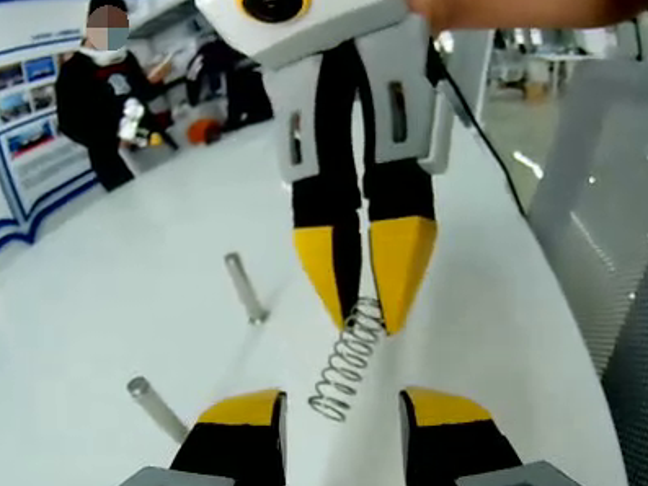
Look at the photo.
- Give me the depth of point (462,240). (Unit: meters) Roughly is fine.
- Roughly 0.29 m.
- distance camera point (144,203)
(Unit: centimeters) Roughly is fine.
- Somewhere near 74 cm.
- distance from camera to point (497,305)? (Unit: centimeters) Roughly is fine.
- It's roughly 21 cm from the lens.
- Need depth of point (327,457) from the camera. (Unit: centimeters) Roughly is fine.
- Estimated at 15 cm.
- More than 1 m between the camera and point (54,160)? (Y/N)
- Y
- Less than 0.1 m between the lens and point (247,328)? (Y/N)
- N
